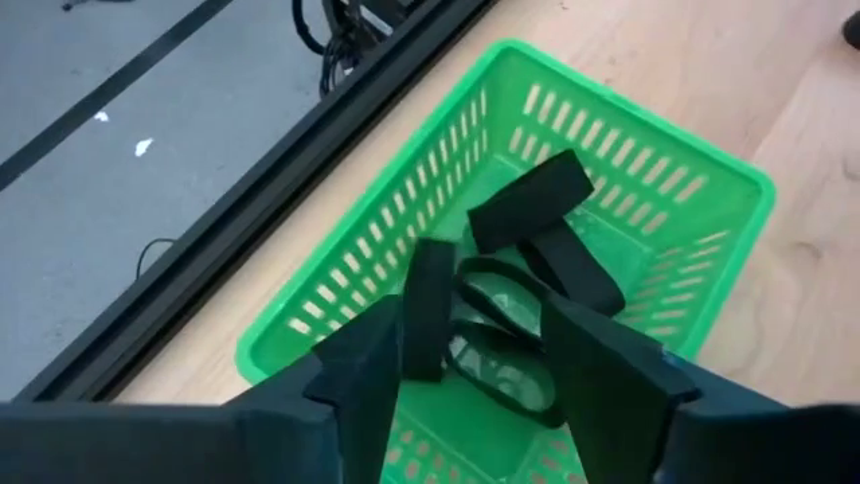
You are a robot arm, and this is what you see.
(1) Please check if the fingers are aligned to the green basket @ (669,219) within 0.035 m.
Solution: no
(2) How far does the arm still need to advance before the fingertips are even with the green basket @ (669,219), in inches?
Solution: 2.9 in
